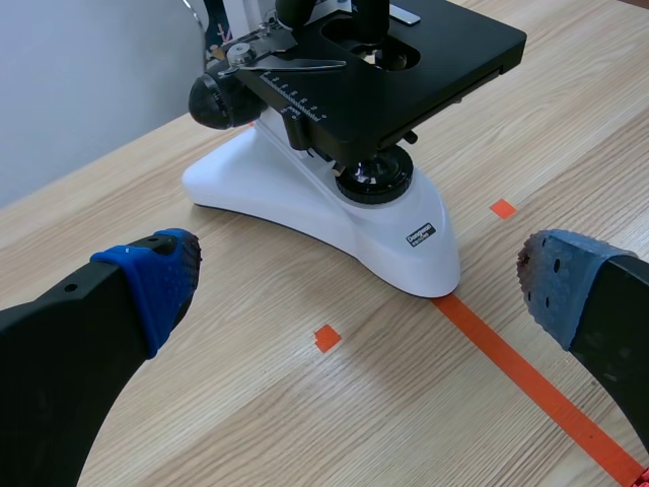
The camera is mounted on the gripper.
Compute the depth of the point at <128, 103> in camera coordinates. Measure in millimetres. about 1272 mm
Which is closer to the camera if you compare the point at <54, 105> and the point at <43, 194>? the point at <43, 194>
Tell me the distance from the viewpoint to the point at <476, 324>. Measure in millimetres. about 324 mm
